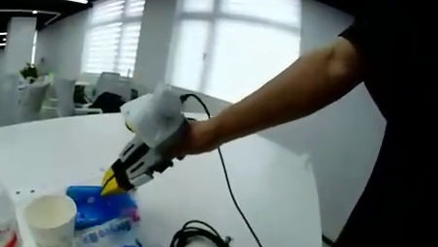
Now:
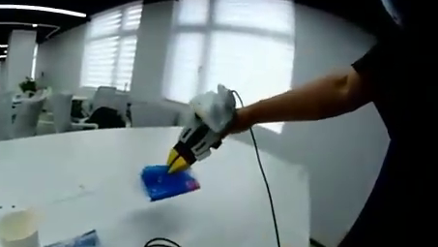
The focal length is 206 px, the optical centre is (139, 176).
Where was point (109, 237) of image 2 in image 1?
[142, 221]
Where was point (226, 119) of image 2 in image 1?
moved
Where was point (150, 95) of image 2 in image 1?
[154, 81]
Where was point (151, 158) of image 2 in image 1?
hidden
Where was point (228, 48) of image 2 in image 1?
[234, 37]
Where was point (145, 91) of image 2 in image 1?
[149, 77]
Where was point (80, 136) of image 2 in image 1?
[90, 120]
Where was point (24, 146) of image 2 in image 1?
[34, 130]
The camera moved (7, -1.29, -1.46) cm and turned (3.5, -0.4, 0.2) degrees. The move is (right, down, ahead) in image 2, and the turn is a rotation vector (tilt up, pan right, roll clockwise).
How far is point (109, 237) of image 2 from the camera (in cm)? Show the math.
In image 1: (142, 221)
Lens distortion: small
Without the rotation = (142, 221) rotated by (-3.5, 0.4, -0.2) degrees = (144, 234)
Disparity in x = 144 - 109 = 35 px
Pixels from centre = 144 - 139 = 5 px
Depth = (focal length · move right - pixels from centre · move ahead) / disparity = (206 · 7 - 5 · (-1.46)) / 35 = (1442 - (-7.3)) / 35 = 1449.3 / 35 = 41.4 cm
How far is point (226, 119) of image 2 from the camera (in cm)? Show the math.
In image 1: it moved, so can't triangulate
Depth by eye ≈ 33.9 cm
